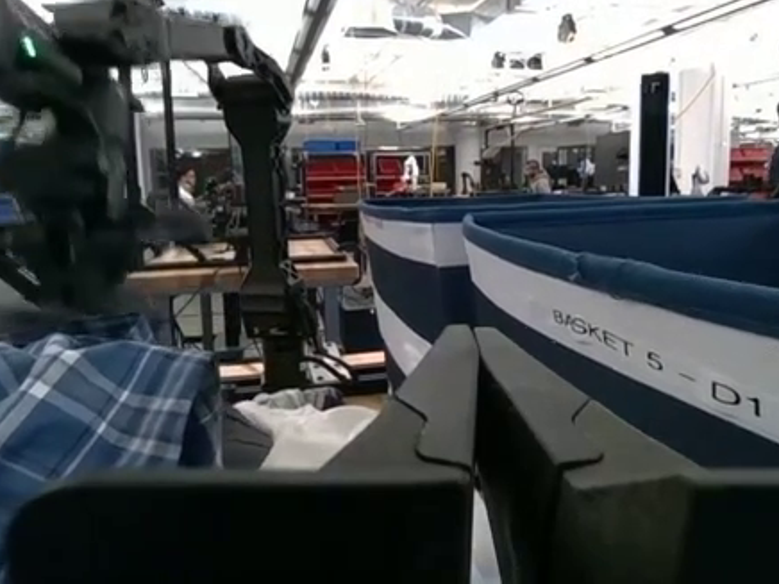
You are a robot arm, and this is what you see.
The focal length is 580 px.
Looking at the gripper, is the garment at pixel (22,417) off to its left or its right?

Left.

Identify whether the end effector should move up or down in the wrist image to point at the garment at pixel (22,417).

Down.

